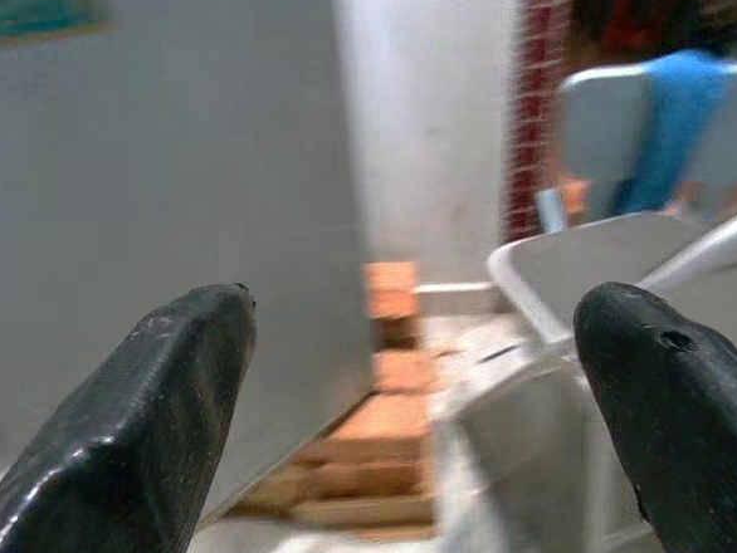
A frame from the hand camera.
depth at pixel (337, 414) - 81.6 centimeters
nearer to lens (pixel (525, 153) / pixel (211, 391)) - pixel (211, 391)
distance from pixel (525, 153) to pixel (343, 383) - 56.0 centimeters
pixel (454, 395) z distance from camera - 104.3 centimeters
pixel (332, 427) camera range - 80.9 centimeters
